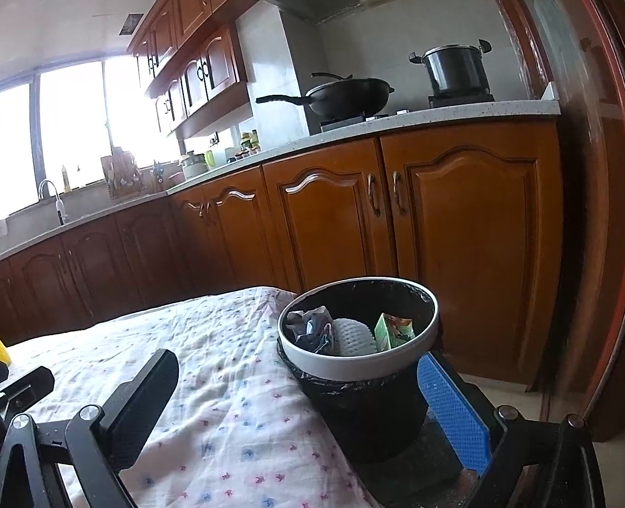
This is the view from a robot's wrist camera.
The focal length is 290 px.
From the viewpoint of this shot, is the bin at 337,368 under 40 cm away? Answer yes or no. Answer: Yes.
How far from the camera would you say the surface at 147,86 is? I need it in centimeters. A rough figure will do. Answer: 164 cm from the camera.
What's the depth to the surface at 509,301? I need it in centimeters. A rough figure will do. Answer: Its depth is about 58 cm.
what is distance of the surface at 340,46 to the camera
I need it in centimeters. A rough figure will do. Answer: 114 cm or so.
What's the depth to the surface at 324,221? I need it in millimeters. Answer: Approximately 876 mm.
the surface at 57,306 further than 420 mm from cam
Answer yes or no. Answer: Yes.
